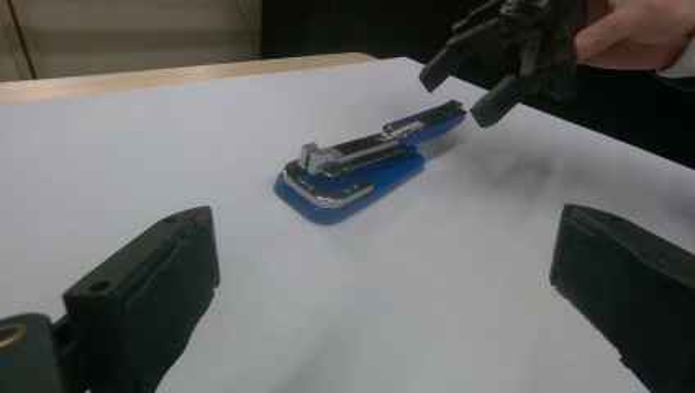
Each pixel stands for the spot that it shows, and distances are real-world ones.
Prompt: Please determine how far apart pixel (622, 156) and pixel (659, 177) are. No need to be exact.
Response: roughly 5 centimetres

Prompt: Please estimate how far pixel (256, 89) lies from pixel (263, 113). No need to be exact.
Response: roughly 6 centimetres

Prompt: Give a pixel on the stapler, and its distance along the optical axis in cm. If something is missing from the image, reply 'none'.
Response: (353, 167), 25 centimetres

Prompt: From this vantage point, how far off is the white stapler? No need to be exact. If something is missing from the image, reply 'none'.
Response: none

